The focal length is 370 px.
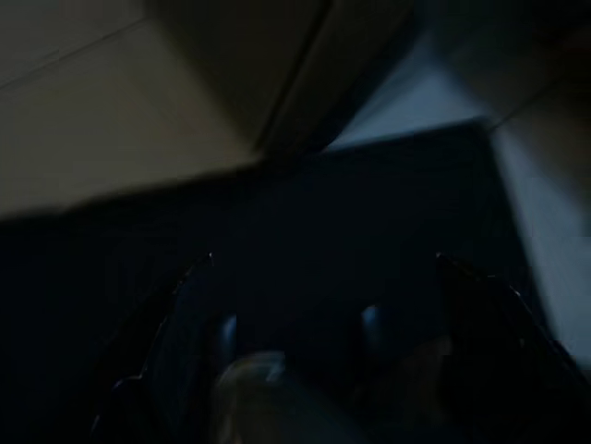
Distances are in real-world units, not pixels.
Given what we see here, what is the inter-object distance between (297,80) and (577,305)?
0.816 m

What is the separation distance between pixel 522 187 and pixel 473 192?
0.432ft

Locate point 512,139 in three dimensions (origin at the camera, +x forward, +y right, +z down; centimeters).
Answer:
(81.3, 48.0, -19.2)

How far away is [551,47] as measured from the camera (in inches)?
33.70

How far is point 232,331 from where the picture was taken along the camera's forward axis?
58.8 cm

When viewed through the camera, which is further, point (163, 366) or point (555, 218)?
point (555, 218)

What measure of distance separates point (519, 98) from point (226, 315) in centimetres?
78.1

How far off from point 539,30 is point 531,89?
0.147 m

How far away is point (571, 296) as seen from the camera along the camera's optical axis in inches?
32.28

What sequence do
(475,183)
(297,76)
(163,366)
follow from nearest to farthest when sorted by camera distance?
(163,366) < (297,76) < (475,183)

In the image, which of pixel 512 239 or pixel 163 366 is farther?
pixel 512 239

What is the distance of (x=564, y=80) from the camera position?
85.6 cm

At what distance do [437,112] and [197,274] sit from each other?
801 mm

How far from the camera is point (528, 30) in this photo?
0.845 m

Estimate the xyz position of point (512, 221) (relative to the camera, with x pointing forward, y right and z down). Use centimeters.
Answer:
(78.5, 46.1, -1.1)

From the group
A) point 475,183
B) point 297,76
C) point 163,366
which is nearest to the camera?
point 163,366

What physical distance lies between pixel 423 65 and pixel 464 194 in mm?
287

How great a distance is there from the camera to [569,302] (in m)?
0.818

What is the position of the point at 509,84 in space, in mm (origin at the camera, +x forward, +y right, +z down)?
(821, 478, -316)

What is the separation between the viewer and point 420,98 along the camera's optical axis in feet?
2.547

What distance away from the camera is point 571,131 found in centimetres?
85.4

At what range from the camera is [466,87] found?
2.624ft
